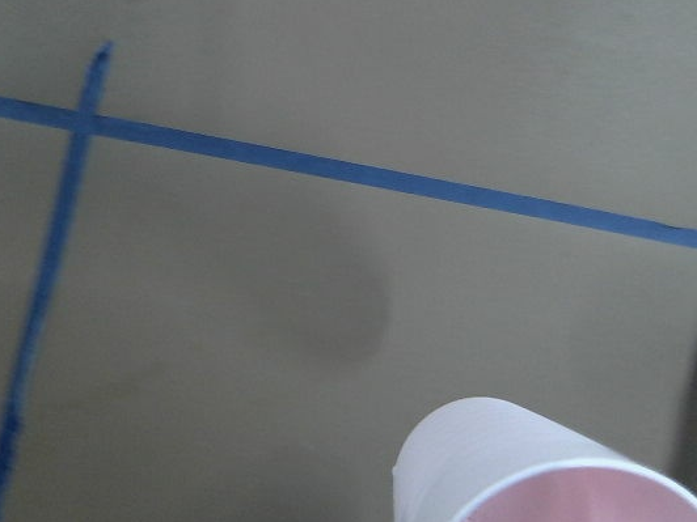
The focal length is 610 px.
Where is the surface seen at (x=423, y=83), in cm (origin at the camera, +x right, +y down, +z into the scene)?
(3.8, -9.1, 30.9)

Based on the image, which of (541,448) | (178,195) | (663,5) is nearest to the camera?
(541,448)

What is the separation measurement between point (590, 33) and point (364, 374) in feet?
0.70

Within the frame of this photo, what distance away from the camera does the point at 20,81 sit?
29.4 centimetres

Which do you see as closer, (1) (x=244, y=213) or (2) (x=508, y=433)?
(2) (x=508, y=433)

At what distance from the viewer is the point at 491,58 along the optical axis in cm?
31.2

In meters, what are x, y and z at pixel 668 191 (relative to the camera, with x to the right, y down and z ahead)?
(0.169, -0.037, 0.317)

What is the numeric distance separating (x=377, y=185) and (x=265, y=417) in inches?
5.01

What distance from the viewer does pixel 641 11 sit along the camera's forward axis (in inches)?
12.55

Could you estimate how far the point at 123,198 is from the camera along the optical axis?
296mm

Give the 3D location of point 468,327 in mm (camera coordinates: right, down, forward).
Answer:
(61, 34, 307)

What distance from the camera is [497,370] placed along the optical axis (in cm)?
30.8

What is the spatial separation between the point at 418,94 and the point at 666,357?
0.19 m

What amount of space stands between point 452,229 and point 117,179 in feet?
0.55

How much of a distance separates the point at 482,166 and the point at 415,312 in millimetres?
82

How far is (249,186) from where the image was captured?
0.30m

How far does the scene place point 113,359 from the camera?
0.29 m

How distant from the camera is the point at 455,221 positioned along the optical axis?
308 mm

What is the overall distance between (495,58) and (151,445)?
0.26 m

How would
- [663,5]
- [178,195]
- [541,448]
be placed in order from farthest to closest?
[663,5], [178,195], [541,448]

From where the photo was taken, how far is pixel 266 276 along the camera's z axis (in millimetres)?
300

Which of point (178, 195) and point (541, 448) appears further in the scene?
point (178, 195)

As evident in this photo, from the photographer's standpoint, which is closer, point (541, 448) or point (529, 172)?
point (541, 448)
